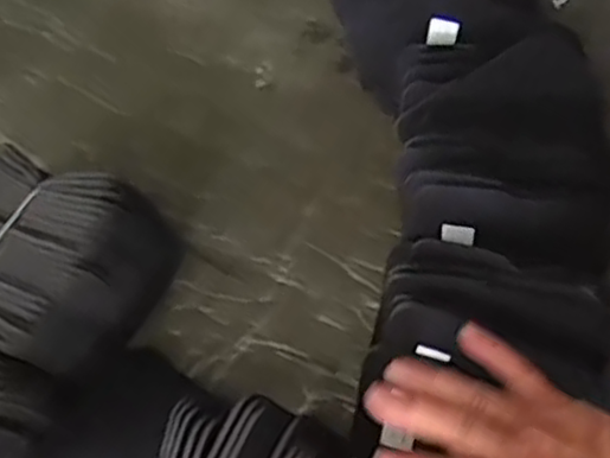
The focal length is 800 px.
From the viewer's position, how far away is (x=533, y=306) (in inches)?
19.18

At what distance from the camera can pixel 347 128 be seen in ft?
2.096

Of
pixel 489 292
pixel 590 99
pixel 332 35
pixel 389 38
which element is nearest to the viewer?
pixel 489 292

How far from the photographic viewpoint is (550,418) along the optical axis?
415 mm

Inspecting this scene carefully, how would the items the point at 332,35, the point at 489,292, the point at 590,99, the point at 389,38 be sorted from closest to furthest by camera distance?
the point at 489,292 → the point at 590,99 → the point at 389,38 → the point at 332,35

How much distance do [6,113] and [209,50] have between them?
0.565 feet

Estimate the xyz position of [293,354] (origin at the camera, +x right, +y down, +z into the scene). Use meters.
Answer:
(-0.007, 0.086, 0.578)

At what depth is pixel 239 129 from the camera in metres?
0.656

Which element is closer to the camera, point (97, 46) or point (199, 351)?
point (199, 351)

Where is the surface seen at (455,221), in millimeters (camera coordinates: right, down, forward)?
(98, -5, 518)

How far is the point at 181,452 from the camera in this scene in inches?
18.79

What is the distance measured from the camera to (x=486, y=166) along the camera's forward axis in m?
0.513

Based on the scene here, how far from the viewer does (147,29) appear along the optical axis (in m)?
0.708

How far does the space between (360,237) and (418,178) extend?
3.88 inches

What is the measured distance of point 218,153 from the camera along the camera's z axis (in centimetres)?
65.3

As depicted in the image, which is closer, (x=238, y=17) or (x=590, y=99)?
(x=590, y=99)

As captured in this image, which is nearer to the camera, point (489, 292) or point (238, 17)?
point (489, 292)

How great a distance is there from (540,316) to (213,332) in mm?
233

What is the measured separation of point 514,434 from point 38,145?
45.6 cm

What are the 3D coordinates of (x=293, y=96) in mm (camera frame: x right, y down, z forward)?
(-9, -108, 659)

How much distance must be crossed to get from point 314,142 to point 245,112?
2.56 inches

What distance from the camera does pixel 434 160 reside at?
0.519 m
